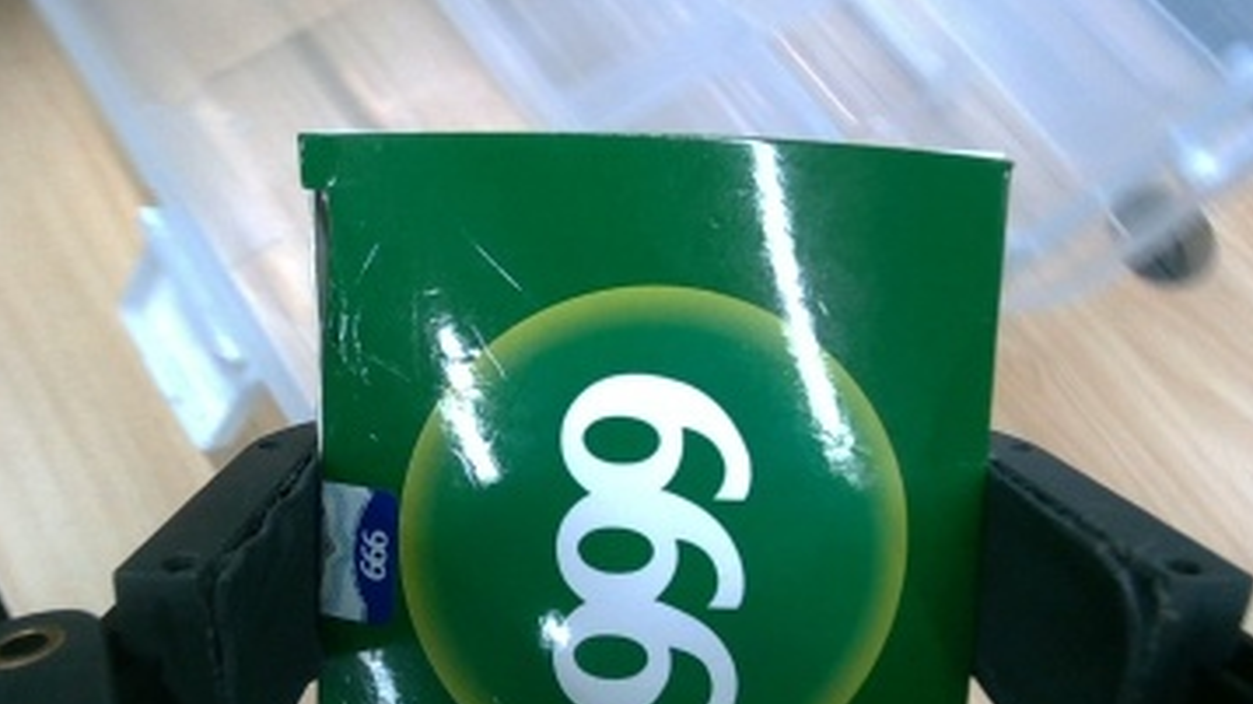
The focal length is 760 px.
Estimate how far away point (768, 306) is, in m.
0.08
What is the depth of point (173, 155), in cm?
35.7
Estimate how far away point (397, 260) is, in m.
0.08
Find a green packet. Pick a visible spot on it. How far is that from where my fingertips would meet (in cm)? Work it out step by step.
Where the fingertips would meet: pixel (622, 457), depth ≈ 11.2 cm
Green packet: pixel (659, 327), depth ≈ 7.9 cm
Ahead = object depth - fingertip depth = 7.9 - 11.2 = -3.3 cm
Right of the fingertips ≈ 0.1 cm
Down from the fingertips ≈ -1.5 cm
Total distance = √(ahead² + right² + down²) = √((-3.3)² + 0.1² + (-1.5)²) = 3.6 cm
